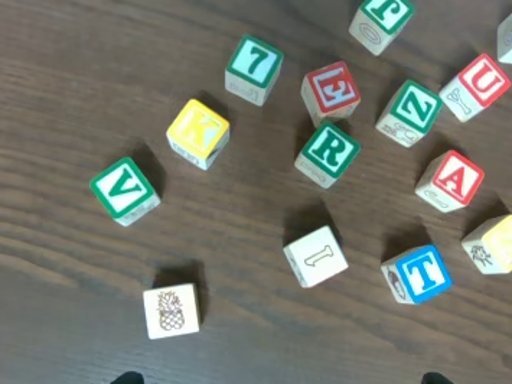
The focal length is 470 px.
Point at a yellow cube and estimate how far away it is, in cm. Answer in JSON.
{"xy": [198, 132], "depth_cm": 29.8}
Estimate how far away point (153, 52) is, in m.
0.332
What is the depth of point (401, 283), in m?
0.306
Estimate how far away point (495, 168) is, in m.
0.351
